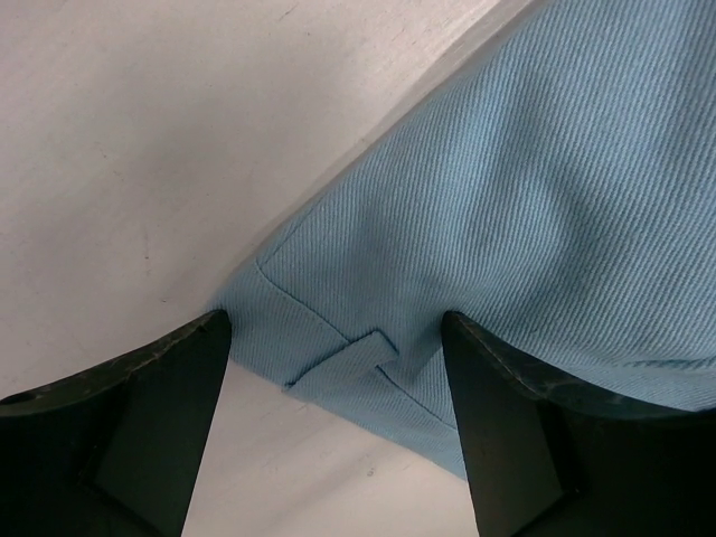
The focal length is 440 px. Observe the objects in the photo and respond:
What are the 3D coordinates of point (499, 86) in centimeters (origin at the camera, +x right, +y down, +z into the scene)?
(4.0, -5.0, 11.8)

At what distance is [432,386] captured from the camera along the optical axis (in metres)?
0.167

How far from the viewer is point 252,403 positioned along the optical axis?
0.569 ft

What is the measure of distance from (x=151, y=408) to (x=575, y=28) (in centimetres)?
13.6

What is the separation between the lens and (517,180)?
12.8 cm

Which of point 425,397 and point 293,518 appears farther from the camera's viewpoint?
point 293,518

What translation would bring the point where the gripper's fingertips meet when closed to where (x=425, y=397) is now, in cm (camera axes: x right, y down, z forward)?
(3.5, 3.2, 2.1)

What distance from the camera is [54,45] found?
0.106m

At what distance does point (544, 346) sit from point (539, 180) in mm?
57

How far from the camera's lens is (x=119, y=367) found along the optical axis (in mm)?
93

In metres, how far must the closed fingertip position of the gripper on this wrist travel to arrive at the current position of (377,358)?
0.023

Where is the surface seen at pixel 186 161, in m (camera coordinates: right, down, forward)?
(-0.046, -0.032, 0.124)

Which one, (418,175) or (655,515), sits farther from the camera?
(418,175)

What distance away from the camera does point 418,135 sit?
0.124 m

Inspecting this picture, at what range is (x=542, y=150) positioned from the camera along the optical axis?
0.122 m

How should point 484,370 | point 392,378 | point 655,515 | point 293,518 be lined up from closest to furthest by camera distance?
point 655,515, point 484,370, point 392,378, point 293,518

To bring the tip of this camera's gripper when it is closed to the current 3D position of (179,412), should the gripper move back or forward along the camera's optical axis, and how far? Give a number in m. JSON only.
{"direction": "back", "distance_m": 0.042}

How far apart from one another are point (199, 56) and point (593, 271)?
0.420 feet

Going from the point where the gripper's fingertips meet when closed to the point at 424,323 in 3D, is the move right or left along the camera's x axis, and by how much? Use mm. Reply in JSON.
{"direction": "right", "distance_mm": 31}

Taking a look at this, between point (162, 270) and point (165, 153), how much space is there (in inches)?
1.48

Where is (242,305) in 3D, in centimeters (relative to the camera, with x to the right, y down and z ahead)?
(-3.6, 1.1, 14.7)

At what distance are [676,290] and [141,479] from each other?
152mm

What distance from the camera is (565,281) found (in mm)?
138

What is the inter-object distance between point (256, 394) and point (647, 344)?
138mm

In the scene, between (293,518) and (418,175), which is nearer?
(418,175)

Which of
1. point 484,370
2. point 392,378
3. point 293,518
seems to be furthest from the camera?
point 293,518

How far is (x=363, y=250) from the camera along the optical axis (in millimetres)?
139
